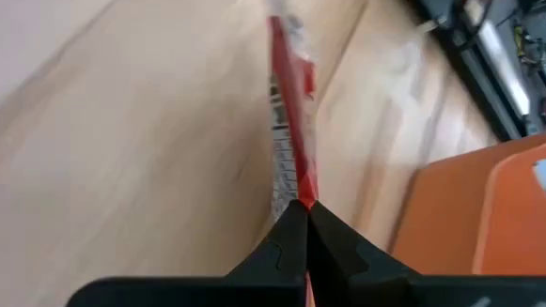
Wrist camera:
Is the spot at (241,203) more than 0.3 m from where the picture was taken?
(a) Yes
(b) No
(b) No
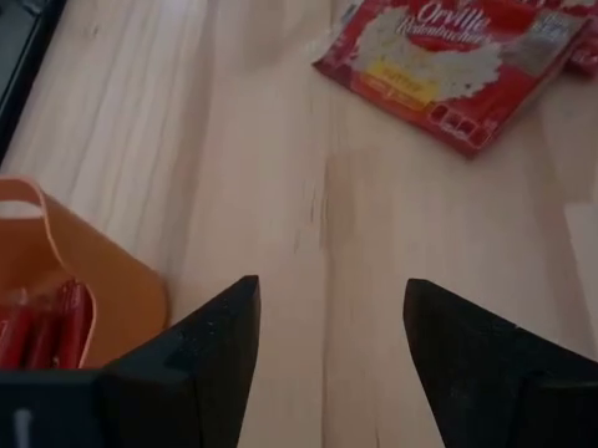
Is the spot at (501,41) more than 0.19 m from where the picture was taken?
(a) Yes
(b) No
(a) Yes
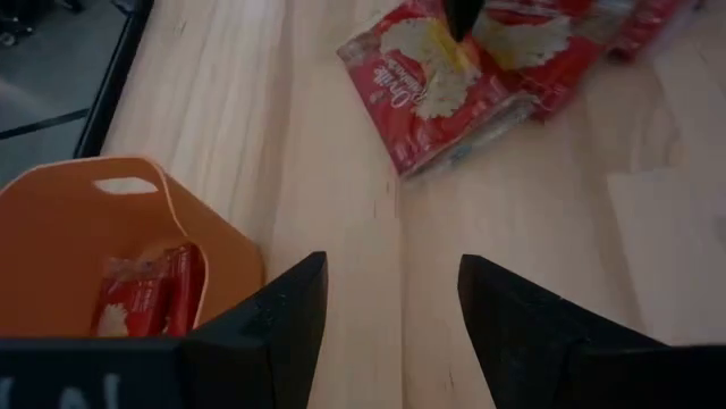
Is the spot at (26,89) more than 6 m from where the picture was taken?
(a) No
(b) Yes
(a) No
